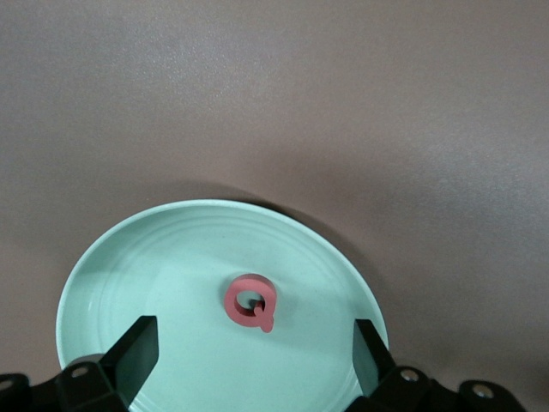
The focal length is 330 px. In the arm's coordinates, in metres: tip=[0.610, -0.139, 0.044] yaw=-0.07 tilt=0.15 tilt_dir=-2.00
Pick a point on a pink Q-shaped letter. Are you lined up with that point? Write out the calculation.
Pink Q-shaped letter: pixel (252, 303)
Where the gripper would land: (263, 297)
Error right in the image ≈ -0.007 m
Error up in the image ≈ -0.008 m
Image right, in the arm's axes = (cos(yaw), sin(yaw)) = (cos(-0.07), sin(-0.07)) = (0.998, -0.070)
Image up, in the arm's axes = (-sin(yaw), cos(yaw)) = (0.070, 0.998)
Move = error right * image right + error up * image up = -0.007 * (0.998, -0.070) + (-0.008) * (0.070, 0.998) = (-0.008, -0.007) m
Target = tip + move = (0.610, -0.139) + (-0.008, -0.007) = (0.602, -0.146) m
Length of the move = sqrt((-0.008)^2 + (-0.007)^2) = 0.011 m
Lined up (within 0.02 m)? 0.011 < 0.02, so yes
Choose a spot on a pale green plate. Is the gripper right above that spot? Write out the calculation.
Pale green plate: pixel (129, 267)
Where the gripper would land: (263, 297)
Error right in the image ≈ -0.083 m
Error up in the image ≈ 0.018 m
Image right, in the arm's axes = (cos(yaw), sin(yaw)) = (cos(-0.07), sin(-0.07)) = (0.998, -0.070)
Image up, in the arm's axes = (-sin(yaw), cos(yaw)) = (0.070, 0.998)
Move = error right * image right + error up * image up = -0.083 * (0.998, -0.070) + 0.018 * (0.070, 0.998) = (-0.082, 0.024) m
Target = tip + move = (0.610, -0.139) + (-0.082, 0.024) = (0.528, -0.115) m
Length of the move = sqrt((-0.082)^2 + 0.024^2) = 0.085 m
Lined up (within 0.02 m)? 0.085 >= 0.02, so no
